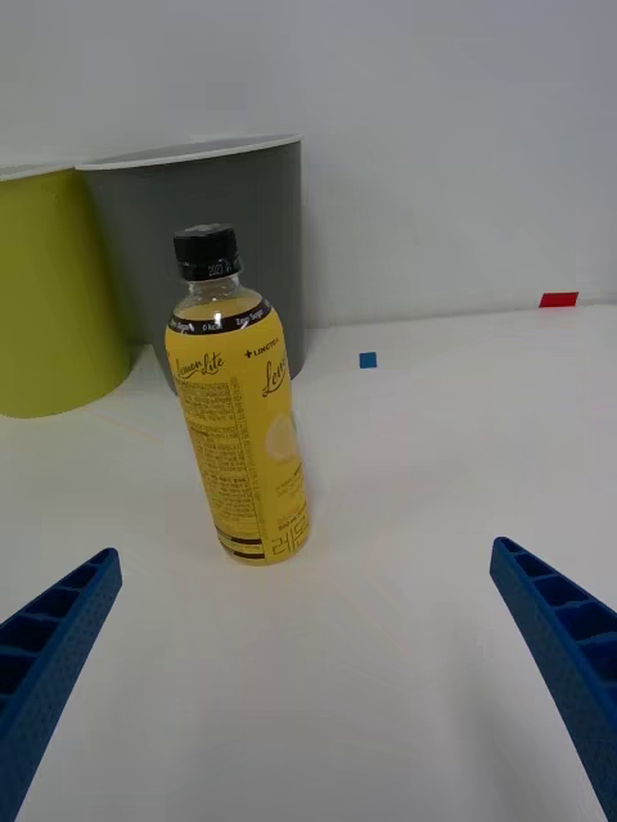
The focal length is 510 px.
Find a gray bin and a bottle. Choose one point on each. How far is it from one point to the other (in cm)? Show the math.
Gray bin: at (273, 225), depth: about 43.4 cm
Bottle: at (238, 406), depth: about 26.0 cm
Difference in the image plane: about 15.9 cm
Depth difference = 43.4 - 26.0 = 17.4 cm
Straight-line distance = sqrt(difference in the image plane^2 + depth difference^2) = sqrt(15.9^2 + 17.4^2) = 23.6 cm
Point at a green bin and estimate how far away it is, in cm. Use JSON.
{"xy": [53, 296], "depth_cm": 47.1}
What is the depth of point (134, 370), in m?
0.598
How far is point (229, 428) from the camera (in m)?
0.267
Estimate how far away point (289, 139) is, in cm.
41.5
